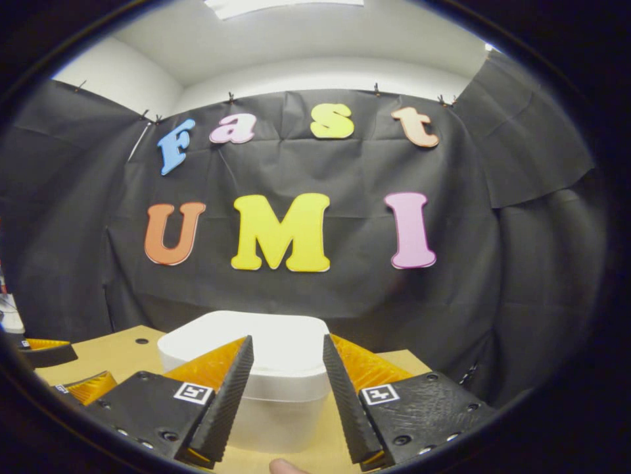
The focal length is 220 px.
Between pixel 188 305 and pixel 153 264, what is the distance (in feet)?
0.890

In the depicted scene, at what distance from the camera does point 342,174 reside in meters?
0.779

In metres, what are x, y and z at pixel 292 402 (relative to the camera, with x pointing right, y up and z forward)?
(-0.018, -0.201, 0.156)

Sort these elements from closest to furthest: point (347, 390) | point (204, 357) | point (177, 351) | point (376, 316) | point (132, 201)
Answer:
point (347, 390) < point (204, 357) < point (177, 351) < point (376, 316) < point (132, 201)

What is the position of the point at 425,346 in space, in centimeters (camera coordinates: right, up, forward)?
(45.5, -48.1, 64.3)

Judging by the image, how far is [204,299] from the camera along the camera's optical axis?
0.700 m

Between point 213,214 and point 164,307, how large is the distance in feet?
1.702

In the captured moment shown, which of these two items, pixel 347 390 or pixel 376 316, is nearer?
pixel 347 390

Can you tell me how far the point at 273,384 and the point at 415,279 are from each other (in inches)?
25.57

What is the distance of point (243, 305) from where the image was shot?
2.292 ft

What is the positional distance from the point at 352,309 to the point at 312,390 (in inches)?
21.15

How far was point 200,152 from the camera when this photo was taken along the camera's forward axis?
32.26 inches

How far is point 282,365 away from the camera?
6.99 inches

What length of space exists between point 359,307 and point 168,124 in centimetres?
151.2

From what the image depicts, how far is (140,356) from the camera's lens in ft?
1.353

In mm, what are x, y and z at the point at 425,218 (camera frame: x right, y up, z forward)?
(407, 79, 695)

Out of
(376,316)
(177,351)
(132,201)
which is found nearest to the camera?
(177,351)

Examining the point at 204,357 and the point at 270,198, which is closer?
the point at 204,357

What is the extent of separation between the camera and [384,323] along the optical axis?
671 mm

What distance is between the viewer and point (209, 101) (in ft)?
3.409

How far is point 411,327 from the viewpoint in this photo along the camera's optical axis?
0.663m

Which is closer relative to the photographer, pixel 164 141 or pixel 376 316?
pixel 376 316

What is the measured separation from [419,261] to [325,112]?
84.0 centimetres
